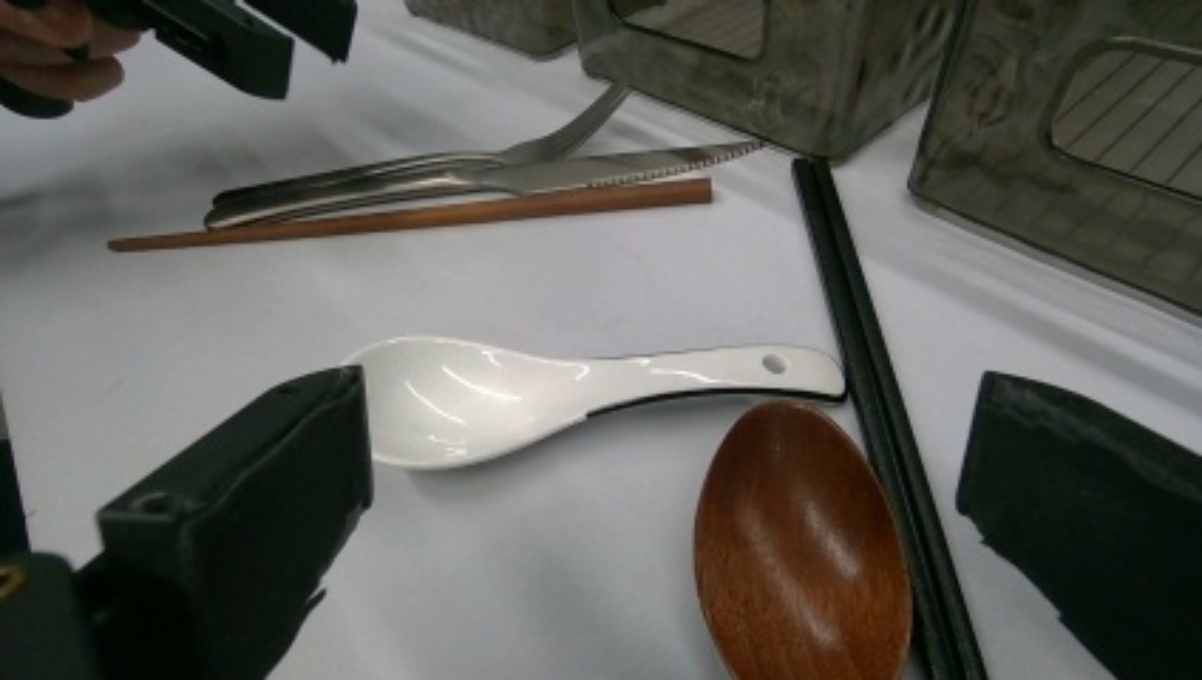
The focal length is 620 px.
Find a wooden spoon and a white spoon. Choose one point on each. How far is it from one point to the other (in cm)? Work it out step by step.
Wooden spoon: at (798, 562), depth ≈ 12.7 cm
White spoon: at (469, 400), depth ≈ 16.2 cm
Difference across the image ≈ 8.1 cm
Depth difference = 16.2 - 12.7 = 3.5 cm
Total distance = sqrt(difference across the image^2 + depth difference^2) = sqrt(8.1^2 + 3.5^2) = 8.8 cm
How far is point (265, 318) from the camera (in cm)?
21.8
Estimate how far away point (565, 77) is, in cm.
31.1
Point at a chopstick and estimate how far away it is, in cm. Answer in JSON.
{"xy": [945, 624], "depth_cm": 12.1}
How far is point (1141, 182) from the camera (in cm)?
15.3
